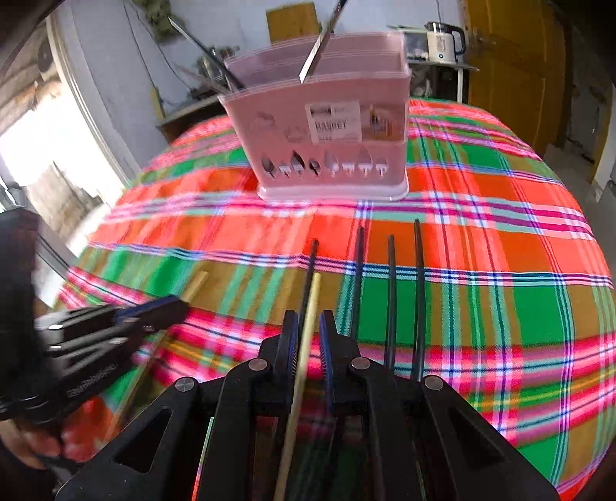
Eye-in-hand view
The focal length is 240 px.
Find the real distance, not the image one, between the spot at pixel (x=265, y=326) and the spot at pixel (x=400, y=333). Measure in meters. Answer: Best guess: 0.083 m.
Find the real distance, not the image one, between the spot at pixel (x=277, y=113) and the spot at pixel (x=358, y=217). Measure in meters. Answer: Best guess: 0.103 m.
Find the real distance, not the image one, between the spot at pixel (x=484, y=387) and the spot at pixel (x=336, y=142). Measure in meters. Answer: Best guess: 0.193 m.
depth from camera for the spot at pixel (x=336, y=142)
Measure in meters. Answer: Close to 0.165 m.
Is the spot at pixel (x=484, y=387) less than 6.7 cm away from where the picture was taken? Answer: No
